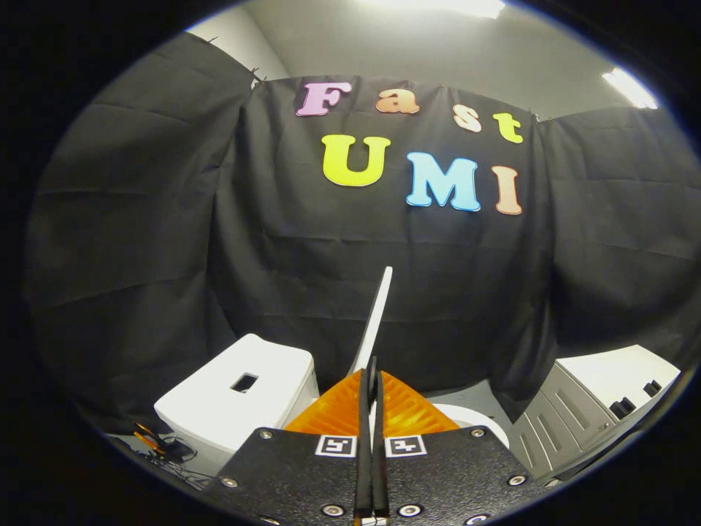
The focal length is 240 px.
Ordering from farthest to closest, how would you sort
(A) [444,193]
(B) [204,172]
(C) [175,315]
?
(A) [444,193] → (B) [204,172] → (C) [175,315]

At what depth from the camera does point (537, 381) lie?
87.9cm

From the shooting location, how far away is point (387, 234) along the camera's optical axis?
40.19 inches

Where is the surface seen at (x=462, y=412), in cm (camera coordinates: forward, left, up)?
(41.4, -25.5, -40.7)

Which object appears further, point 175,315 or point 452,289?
point 452,289

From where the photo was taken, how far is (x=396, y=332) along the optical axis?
1.04 metres

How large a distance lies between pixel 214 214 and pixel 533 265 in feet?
5.21

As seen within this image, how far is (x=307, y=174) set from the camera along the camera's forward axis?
1.02 meters

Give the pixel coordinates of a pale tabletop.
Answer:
[615,373]

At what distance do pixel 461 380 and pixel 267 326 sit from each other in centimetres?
110.1

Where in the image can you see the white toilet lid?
[376, 321]

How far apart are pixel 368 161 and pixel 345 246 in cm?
47.2

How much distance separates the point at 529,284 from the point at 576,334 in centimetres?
43.2

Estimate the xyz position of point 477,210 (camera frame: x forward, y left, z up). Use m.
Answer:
(1.008, -0.602, 0.300)

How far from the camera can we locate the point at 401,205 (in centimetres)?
101.9

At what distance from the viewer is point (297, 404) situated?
355 mm

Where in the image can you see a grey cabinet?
[562,424]

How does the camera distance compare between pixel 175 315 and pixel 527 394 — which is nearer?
pixel 175 315

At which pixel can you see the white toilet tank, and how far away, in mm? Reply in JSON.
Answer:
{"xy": [235, 406], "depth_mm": 276}

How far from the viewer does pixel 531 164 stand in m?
0.99

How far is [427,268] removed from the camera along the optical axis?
1.02 meters

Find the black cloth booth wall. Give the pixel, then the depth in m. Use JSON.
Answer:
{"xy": [312, 277], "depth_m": 1.044}
